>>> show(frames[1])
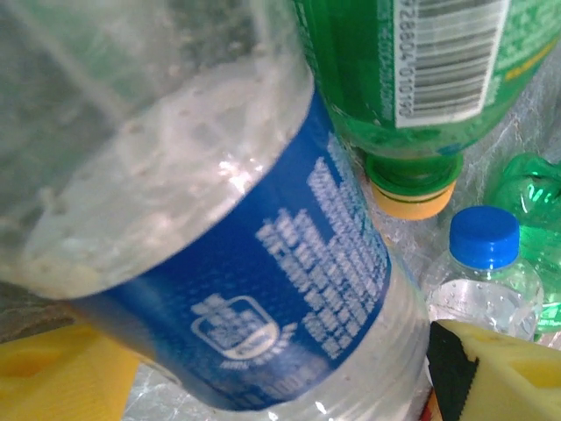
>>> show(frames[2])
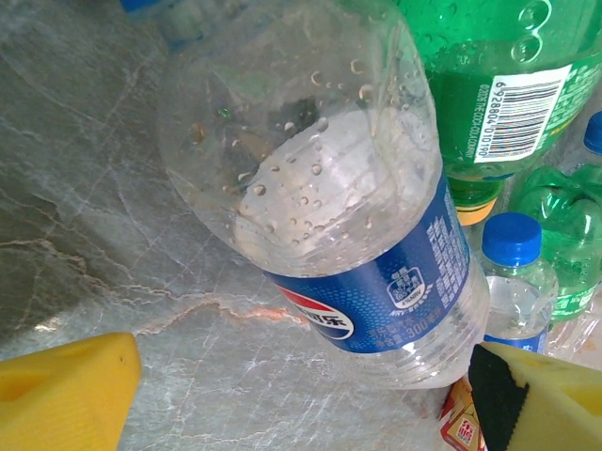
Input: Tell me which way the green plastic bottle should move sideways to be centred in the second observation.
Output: left
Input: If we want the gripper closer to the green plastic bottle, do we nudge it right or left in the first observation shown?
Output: right
